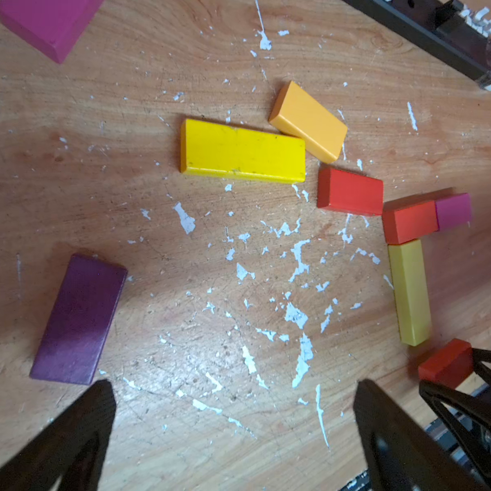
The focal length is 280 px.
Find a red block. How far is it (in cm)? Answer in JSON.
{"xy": [349, 193], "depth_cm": 21.9}
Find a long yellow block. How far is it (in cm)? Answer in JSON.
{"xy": [224, 150], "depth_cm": 17.6}
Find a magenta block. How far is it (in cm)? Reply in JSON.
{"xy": [49, 23], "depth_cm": 13.7}
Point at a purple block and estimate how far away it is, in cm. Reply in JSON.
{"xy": [85, 305], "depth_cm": 14.2}
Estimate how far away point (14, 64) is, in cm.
14.2
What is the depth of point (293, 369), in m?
0.212
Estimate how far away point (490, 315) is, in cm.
33.3
